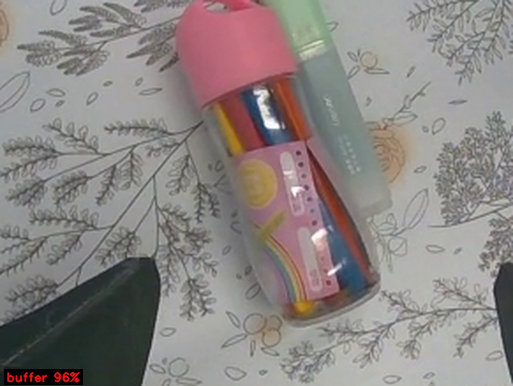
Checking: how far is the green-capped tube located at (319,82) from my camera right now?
Roughly 291 mm
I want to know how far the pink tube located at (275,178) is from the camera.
Roughly 264 mm
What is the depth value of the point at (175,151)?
Roughly 300 mm
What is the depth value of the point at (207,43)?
Roughly 267 mm
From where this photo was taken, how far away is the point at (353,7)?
Roughly 310 mm
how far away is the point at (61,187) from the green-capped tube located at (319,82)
Roughly 116 mm
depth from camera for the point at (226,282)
Roughly 302 mm
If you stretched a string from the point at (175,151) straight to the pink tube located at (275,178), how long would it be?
Roughly 56 mm
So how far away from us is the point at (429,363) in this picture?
Roughly 313 mm
